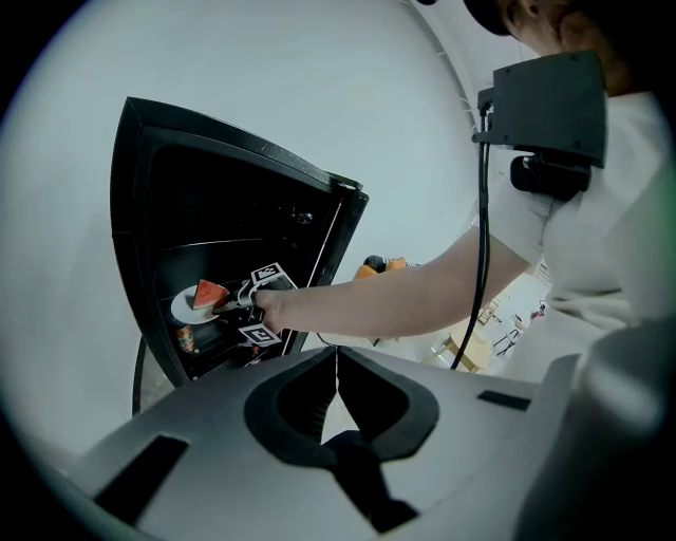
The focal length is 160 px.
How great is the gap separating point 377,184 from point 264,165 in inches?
45.18

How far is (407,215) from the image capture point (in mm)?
1518

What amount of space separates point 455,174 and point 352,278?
6.088 feet

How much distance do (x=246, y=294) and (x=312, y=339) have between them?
1.096 metres

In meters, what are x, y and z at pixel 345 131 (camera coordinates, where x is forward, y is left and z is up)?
(0.767, -0.044, 0.818)

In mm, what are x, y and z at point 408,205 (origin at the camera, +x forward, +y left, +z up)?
(1437, -687, 637)

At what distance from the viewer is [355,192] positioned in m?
0.330

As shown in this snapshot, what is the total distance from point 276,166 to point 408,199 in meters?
1.521

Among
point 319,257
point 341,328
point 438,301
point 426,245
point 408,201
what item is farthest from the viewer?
point 426,245

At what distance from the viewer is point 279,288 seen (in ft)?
1.017

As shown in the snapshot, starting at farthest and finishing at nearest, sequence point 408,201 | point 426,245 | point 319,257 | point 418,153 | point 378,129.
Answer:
point 426,245
point 408,201
point 418,153
point 378,129
point 319,257

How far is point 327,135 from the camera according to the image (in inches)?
29.18

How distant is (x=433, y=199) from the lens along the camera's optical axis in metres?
1.603

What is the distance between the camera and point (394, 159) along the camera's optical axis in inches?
40.86

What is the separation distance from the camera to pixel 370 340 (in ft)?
4.850

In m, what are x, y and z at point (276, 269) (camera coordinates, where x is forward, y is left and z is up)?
(0.317, 0.129, 0.000)

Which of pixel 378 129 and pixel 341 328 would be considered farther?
pixel 378 129

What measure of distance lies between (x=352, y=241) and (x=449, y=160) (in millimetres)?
1491

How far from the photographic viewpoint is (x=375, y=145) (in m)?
0.903

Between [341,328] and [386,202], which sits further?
[386,202]

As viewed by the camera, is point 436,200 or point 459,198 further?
point 459,198

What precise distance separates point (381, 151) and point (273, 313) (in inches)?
48.13

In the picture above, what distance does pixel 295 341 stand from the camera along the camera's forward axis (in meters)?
0.520
